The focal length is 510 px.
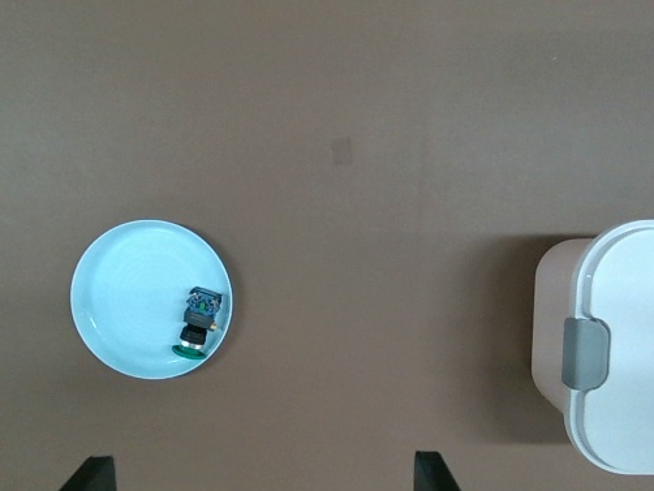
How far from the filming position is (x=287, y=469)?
0.600m

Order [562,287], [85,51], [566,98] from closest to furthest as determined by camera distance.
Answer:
[562,287], [85,51], [566,98]

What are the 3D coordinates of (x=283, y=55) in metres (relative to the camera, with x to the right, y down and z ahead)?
(-0.050, -0.213, 0.574)

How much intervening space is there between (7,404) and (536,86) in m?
0.724

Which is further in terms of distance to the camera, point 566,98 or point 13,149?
point 566,98

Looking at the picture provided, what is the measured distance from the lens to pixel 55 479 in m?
0.583

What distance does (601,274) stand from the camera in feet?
1.471

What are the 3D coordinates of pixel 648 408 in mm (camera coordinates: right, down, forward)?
(286, 146, 456)

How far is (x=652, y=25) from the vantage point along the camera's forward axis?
598 mm

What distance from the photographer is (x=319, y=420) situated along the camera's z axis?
23.58 inches

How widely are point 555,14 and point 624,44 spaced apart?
0.086 meters

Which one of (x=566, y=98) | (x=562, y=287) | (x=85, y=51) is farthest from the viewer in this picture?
(x=566, y=98)

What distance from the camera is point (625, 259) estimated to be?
448mm

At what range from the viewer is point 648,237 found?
44.8 centimetres

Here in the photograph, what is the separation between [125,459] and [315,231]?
0.360 meters

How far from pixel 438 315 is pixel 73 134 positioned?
470 millimetres

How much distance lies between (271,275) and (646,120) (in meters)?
0.467

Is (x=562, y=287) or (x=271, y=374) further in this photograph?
(x=271, y=374)

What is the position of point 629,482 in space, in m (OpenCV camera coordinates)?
(0.375, 0.294, 0.626)

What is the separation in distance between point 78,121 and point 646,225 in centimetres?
58.3

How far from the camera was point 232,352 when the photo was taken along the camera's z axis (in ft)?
1.930

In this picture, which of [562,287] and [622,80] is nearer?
[562,287]

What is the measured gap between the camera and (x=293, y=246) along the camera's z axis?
586 millimetres
